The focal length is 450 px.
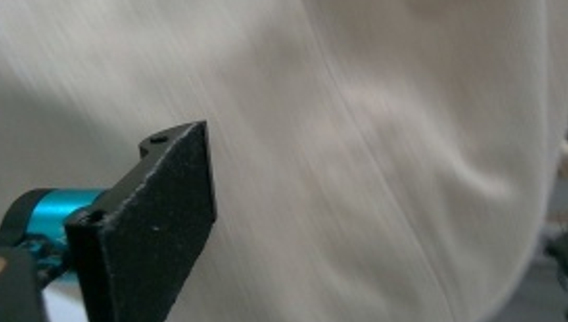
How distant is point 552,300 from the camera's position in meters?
1.754

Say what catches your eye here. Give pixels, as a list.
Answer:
- hat [322,86]

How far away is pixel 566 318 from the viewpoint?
1.635m

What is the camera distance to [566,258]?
42.55 inches

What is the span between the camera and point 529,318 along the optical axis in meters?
1.663
